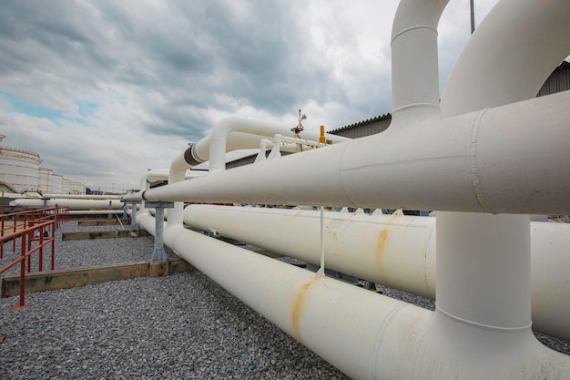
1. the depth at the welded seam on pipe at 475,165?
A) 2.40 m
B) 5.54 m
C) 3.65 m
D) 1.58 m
D)
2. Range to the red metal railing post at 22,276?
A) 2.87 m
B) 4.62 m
B)
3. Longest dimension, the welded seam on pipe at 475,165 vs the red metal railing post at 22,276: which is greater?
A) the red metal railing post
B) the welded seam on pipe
A)
